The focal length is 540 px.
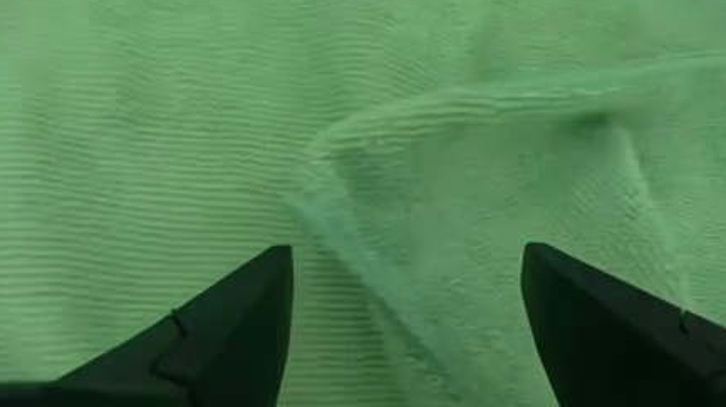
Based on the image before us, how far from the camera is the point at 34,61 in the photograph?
5.16 inches

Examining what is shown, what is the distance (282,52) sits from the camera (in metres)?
0.145

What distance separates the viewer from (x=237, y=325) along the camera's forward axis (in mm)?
73

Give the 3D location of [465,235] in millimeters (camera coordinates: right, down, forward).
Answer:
(28, 9, 149)

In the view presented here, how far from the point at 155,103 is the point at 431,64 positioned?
76mm

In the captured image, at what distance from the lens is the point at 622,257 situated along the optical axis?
157mm

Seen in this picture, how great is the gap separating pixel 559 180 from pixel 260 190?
0.085m

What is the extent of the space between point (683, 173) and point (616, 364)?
11.6 cm

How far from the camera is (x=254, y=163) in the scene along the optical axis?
0.139 metres

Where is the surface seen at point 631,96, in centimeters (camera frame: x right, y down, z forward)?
(8.2, -3.3, 16.4)

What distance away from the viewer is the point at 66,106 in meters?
0.131

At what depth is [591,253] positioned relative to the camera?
0.512 feet

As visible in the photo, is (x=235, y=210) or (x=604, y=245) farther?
(x=604, y=245)

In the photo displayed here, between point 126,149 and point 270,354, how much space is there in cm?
7.2

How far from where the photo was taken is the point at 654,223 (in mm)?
160

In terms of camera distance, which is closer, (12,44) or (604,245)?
(12,44)

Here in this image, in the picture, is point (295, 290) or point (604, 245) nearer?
point (295, 290)

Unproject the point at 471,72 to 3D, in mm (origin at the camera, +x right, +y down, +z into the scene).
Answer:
(32, -38, 157)

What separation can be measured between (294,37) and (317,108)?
0.021m

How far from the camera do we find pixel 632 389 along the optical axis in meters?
0.072

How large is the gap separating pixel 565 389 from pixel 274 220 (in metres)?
0.078
